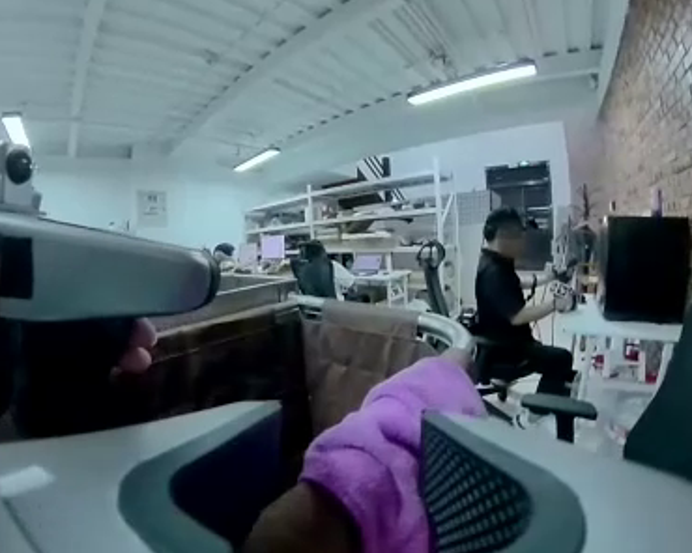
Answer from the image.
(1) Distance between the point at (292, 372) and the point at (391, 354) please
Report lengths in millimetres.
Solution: Approx. 229 mm.
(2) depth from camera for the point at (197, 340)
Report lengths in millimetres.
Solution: Approx. 439 mm.
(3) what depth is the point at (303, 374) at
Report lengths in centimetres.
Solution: Approx. 61.4 cm.
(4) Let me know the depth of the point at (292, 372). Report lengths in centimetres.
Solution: Approx. 59.2 cm.
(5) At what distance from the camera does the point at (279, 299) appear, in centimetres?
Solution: Approx. 59.8 cm.
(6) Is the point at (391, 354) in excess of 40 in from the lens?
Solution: No.
